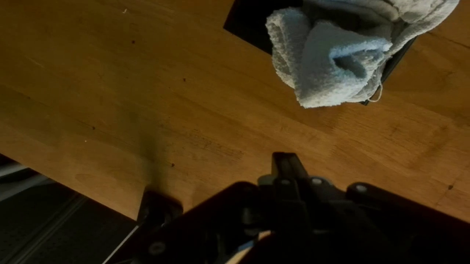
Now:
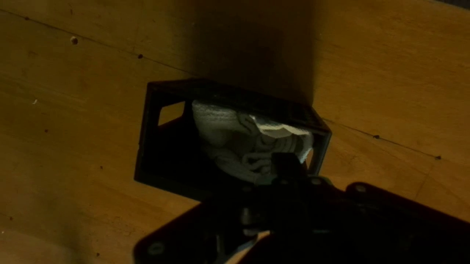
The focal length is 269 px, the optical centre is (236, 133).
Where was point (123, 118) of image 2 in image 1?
[212, 29]
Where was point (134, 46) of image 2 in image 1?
out of view
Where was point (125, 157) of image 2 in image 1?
[208, 69]
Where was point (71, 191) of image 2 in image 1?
[152, 103]
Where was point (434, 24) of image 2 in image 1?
out of view
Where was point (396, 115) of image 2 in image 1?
out of view
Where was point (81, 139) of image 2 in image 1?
[167, 50]
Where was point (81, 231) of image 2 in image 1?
[159, 142]
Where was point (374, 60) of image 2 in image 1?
out of view
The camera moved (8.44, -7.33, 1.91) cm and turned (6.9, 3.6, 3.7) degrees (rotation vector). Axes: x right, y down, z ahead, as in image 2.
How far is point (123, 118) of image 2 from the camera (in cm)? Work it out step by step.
Match in image 1: (212, 29)
Lens distortion: small
With the camera's turn undone = (212, 29) rotated by (-6.9, -3.6, -3.7) degrees = (191, 66)
Disparity in x = 191 - 123 = 68 px
Pixels from centre = 191 - 236 = -45 px
Depth = (focal length * move right - pixels from centre * move ahead) / disparity = (269 * 8.44 - (-45) * 1.91) / 68 = (2270.36 - (-85.95)) / 68 = 2356.31 / 68 = 34.7 cm
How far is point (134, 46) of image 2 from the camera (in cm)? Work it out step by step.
Match in image 1: out of view, so can't triangulate
Depth: about 32.8 cm
